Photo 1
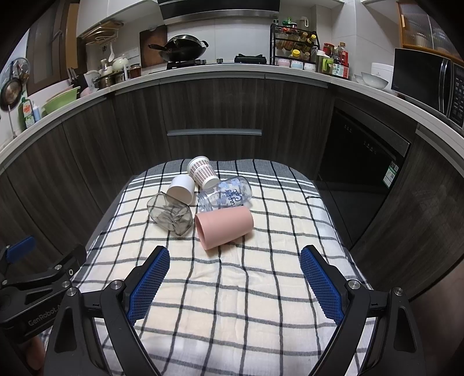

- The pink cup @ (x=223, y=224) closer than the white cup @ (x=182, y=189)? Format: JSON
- {"answer": true}
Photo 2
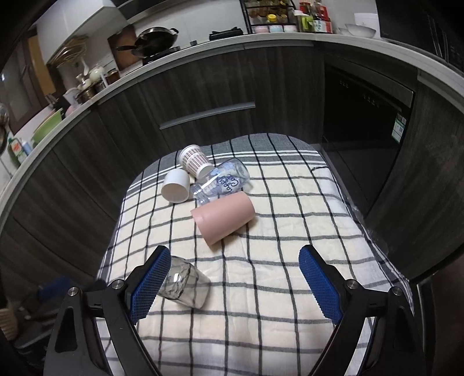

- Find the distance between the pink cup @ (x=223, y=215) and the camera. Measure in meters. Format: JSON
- {"answer_m": 0.309}
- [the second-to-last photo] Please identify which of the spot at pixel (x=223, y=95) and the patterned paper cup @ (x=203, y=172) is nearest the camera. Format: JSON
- {"answer": "patterned paper cup @ (x=203, y=172)"}
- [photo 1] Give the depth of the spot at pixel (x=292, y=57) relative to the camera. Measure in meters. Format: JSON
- {"answer_m": 0.930}
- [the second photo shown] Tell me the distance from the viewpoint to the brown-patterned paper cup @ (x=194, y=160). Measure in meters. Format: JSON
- {"answer_m": 0.438}
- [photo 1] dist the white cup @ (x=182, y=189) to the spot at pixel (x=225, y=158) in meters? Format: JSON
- {"answer_m": 0.769}
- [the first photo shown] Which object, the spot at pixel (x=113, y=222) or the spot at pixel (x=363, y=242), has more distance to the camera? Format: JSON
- {"answer": "spot at pixel (x=363, y=242)"}
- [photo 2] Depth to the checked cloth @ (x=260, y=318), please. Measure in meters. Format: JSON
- {"answer_m": 0.233}
